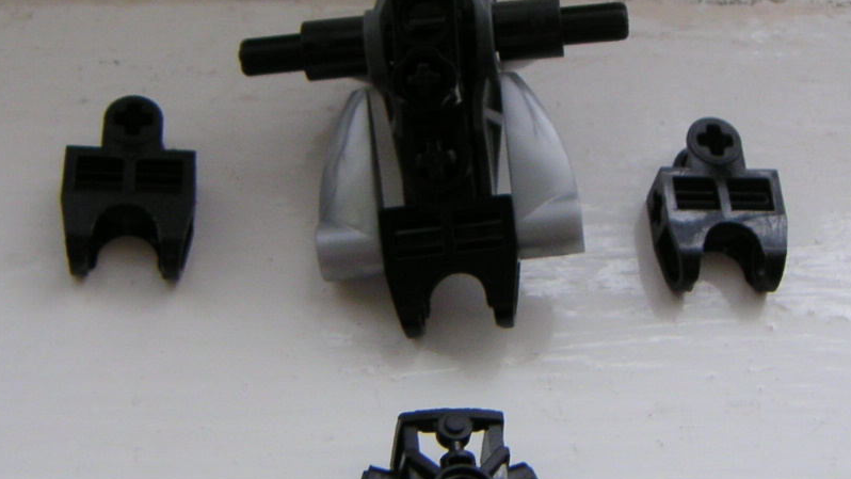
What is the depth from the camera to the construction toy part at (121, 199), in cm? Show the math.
Edge pixels: (160, 109), (160, 271)
True size across the line of sight ≈ 2.1 cm
Size in the image = 271 − 109 = 162 px
Focal length ≈ 1500 px
Depth = focal length × true size / size in the image = 1500 × 2.1 / 162 = 19.4 cm
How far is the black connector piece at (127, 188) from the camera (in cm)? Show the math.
Edge pixels: (160, 109), (161, 274)
True size across the line of sight ≈ 2.1 cm
Size in the image = √((161 − 160)² + (274 − 109)²) = 165 px
Depth = focal length × true size / size in the image = 1500 × 2.1 / 165 = 19.1 cm
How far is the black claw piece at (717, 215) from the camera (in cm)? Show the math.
Edge pixels: (692, 123), (692, 286)
True size across the line of sight ≈ 2.2 cm
Size in the image = 286 − 123 = 163 px
Depth = focal length × true size / size in the image = 1500 × 2.2 / 163 = 20.2 cm
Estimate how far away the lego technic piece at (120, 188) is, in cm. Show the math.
Edge pixels: (160, 109), (160, 272)
True size across the line of sight ≈ 2.1 cm
Size in the image = 272 − 109 = 163 px
Depth = focal length × true size / size in the image = 1500 × 2.1 / 163 = 19.3 cm
